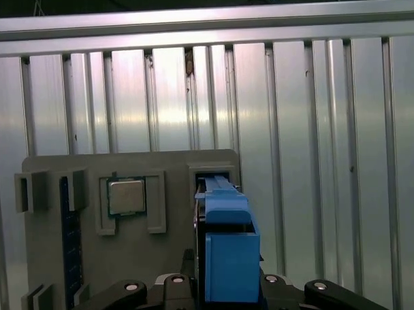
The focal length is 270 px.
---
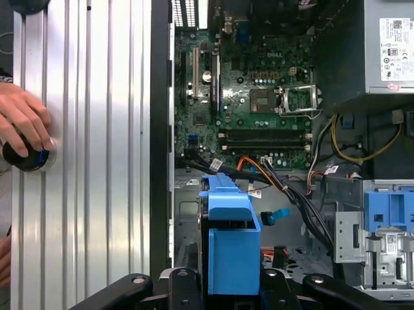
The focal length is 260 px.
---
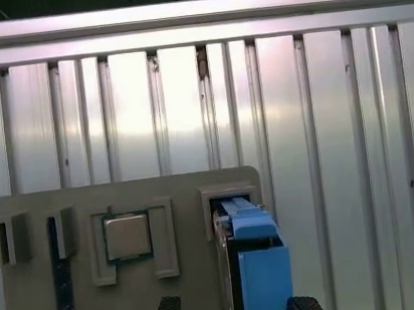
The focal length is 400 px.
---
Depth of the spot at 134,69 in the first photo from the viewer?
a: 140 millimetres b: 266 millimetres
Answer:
b
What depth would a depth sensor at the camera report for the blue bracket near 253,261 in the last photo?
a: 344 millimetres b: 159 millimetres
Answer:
b
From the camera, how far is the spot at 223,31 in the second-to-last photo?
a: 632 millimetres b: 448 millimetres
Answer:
b
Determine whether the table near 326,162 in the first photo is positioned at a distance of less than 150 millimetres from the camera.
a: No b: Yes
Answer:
a
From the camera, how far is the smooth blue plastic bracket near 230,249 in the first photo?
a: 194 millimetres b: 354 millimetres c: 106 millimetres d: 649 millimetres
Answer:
c
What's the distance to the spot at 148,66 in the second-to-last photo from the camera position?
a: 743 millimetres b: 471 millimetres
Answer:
b
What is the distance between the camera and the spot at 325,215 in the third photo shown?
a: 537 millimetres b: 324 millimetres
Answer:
b
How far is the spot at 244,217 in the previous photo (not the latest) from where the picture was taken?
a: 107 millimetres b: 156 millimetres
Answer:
a
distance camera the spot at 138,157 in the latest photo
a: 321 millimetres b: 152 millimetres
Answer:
a
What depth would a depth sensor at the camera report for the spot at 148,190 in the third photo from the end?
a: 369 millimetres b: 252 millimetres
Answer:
b
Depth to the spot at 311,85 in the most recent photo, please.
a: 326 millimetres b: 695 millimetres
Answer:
a
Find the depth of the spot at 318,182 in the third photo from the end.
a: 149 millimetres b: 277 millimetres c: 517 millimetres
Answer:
b
